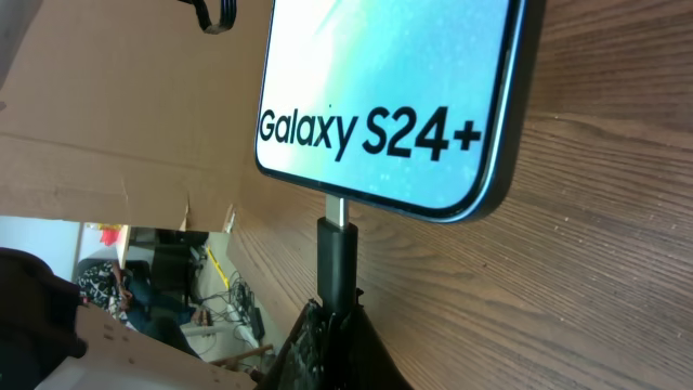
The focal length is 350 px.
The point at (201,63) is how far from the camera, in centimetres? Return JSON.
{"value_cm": 75}
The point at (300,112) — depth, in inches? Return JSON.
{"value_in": 3}
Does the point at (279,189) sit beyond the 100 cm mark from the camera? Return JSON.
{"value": false}
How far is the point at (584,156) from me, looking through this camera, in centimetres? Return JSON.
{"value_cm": 28}
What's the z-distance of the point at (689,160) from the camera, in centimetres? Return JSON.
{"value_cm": 23}
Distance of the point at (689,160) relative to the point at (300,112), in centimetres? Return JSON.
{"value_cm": 28}
